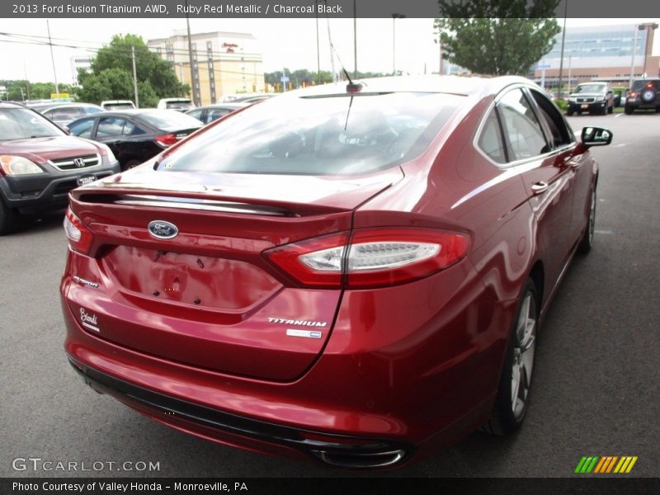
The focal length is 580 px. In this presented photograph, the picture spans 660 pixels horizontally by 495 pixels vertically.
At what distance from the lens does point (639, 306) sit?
161 inches

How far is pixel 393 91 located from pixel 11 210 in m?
5.88

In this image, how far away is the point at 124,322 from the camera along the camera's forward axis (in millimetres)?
2117

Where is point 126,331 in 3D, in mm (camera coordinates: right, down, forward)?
(-748, 308, 2123)

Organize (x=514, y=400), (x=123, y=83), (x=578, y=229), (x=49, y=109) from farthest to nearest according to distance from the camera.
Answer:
(x=123, y=83)
(x=49, y=109)
(x=578, y=229)
(x=514, y=400)

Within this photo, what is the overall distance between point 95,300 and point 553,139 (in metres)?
2.90

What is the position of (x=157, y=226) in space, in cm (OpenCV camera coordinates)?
(-59, -7, 198)

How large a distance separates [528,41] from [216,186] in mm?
32163

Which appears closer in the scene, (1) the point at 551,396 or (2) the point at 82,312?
(2) the point at 82,312

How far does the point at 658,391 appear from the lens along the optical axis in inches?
116

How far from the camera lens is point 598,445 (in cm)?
251

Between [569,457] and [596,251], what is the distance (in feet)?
11.5

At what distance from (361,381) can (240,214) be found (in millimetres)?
647

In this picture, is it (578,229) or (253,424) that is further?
(578,229)

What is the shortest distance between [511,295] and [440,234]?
527mm

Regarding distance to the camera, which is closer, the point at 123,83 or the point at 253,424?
the point at 253,424

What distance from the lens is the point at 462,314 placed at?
1911mm

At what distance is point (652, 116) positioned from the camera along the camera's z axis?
28.8 meters

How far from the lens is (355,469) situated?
1.86 metres

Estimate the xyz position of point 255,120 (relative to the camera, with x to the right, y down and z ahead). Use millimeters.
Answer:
(-385, -653, 2977)

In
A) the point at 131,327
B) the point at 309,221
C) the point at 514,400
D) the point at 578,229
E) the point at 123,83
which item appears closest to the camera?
the point at 309,221

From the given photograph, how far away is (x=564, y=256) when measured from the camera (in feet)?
11.9

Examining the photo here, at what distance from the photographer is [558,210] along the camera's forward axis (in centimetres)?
322
